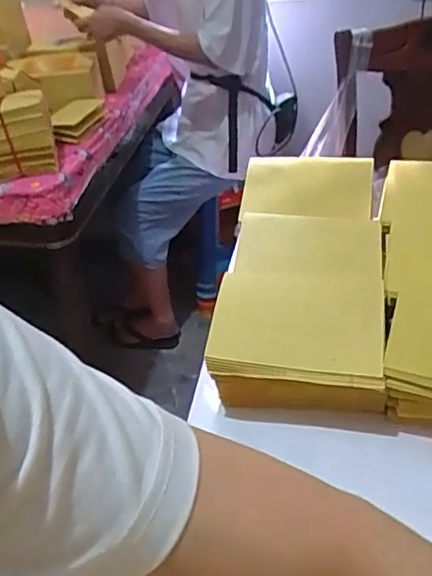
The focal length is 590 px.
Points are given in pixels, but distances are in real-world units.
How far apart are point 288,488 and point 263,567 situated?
31mm

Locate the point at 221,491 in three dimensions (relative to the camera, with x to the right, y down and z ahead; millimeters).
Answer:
(2, 76, 219)

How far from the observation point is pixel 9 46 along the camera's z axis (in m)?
1.619

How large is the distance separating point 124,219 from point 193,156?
28.6 cm

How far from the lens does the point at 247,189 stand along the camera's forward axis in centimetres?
79.6

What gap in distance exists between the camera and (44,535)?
7.46 inches

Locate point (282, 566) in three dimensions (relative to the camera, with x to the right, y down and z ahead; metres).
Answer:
(0.025, 0.104, 0.221)

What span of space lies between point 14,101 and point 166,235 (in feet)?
2.282

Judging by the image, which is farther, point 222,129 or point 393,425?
point 222,129

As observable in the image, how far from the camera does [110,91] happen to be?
1.662 meters

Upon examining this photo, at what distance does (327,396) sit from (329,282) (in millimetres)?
125

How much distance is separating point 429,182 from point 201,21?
40.44 inches

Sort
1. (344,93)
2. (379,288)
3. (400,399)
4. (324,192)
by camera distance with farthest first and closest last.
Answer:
(344,93) > (324,192) > (379,288) > (400,399)

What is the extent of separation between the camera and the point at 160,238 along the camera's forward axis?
1.800 meters

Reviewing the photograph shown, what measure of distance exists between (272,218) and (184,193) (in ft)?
3.521

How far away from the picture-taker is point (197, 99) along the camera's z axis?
1689mm

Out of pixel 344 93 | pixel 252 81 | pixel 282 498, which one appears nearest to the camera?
pixel 282 498

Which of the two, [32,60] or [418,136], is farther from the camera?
[32,60]

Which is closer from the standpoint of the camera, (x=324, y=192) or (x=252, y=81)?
(x=324, y=192)

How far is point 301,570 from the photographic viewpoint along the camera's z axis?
0.733ft

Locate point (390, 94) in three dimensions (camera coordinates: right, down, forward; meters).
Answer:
(0.400, -0.445, 1.367)

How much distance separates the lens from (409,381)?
0.523 m

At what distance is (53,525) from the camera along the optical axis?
0.188 m
